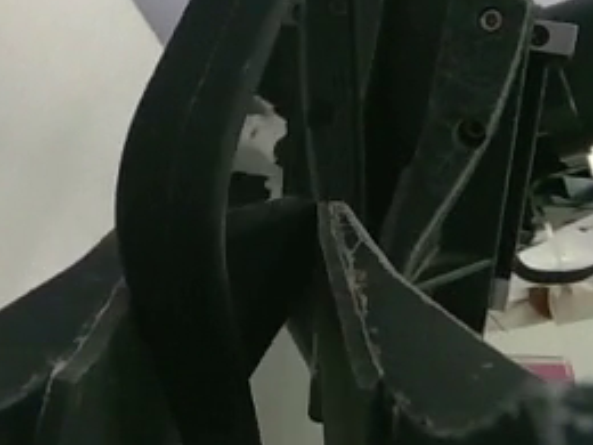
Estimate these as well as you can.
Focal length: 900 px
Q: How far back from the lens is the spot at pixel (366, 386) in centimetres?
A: 7.6
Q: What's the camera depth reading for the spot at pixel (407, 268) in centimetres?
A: 22.0
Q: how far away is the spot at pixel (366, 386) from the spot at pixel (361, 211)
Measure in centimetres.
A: 16.1
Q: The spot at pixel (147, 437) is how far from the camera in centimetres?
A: 11.1
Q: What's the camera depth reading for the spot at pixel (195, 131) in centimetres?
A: 9.8
